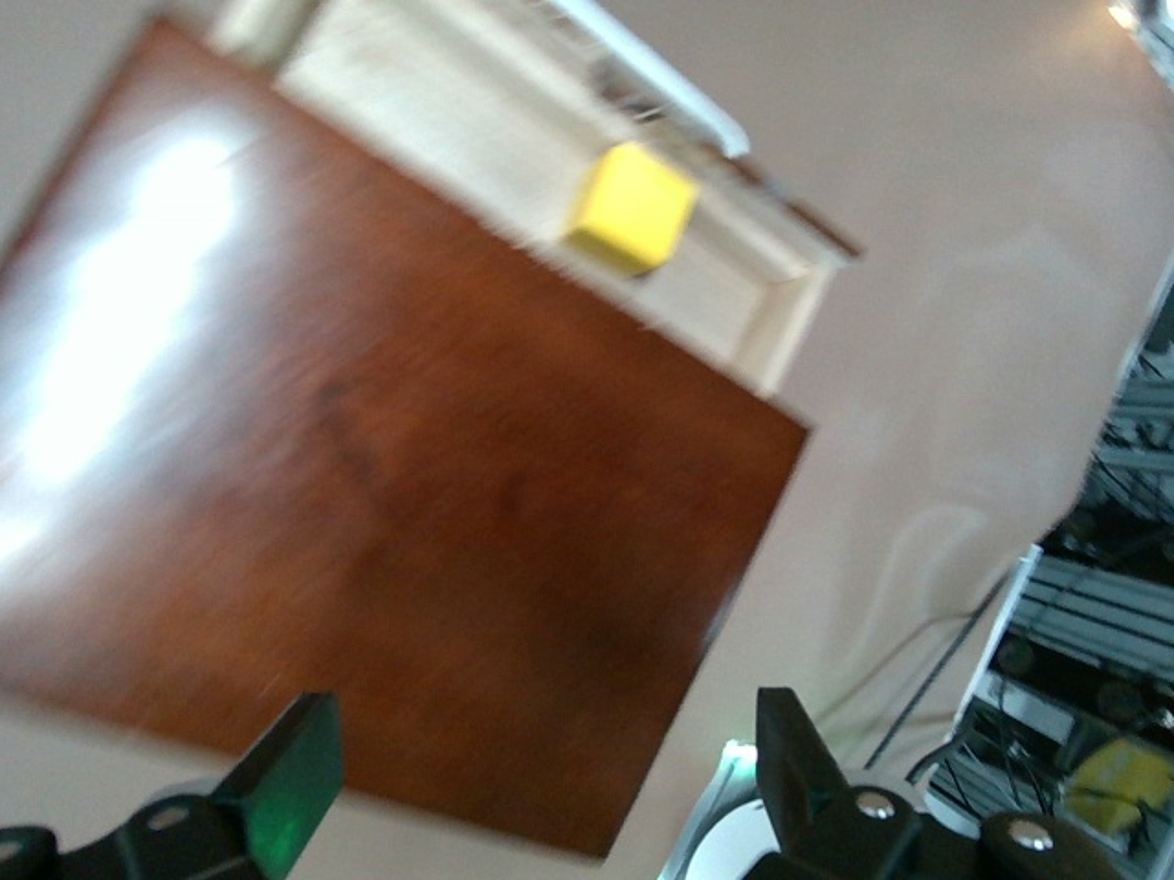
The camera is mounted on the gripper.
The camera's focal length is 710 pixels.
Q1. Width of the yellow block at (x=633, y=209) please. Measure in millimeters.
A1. The yellow block at (x=633, y=209): about 61 millimeters.

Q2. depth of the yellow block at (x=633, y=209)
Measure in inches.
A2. It's about 15.0 inches away.

